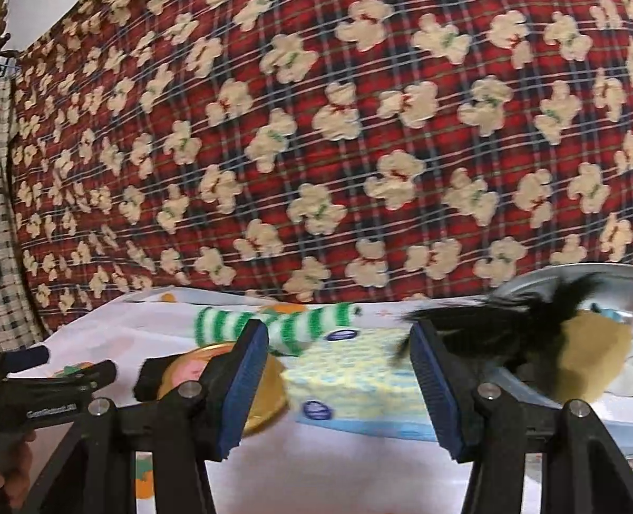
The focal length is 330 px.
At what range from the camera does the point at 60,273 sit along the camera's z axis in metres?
0.718

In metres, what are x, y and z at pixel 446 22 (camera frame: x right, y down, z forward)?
(0.159, -0.296, 0.306)

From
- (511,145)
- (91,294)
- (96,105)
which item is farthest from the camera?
(91,294)

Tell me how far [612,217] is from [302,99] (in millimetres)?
478

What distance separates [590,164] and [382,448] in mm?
430

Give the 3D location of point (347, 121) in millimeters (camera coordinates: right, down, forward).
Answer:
(37, -168, 378)

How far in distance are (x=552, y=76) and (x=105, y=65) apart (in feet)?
2.584

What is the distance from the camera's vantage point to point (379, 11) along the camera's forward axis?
1.042 feet

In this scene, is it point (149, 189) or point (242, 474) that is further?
point (149, 189)

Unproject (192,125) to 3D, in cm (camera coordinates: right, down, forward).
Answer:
(-19.2, -19.8, 43.9)

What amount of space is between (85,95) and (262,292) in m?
0.584

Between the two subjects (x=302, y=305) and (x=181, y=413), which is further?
(x=302, y=305)

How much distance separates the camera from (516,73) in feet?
0.955

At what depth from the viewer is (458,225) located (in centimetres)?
38.9

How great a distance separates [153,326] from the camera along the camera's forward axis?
1.593 ft

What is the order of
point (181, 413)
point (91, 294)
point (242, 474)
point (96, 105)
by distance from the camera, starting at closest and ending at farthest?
point (181, 413) < point (242, 474) < point (96, 105) < point (91, 294)

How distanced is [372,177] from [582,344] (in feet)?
0.999

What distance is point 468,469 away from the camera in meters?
0.165

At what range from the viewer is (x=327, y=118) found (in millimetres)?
383

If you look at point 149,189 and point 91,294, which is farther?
point 91,294

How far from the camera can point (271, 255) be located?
18.55 inches

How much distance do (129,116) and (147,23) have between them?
19.3cm

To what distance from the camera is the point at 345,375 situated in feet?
0.724
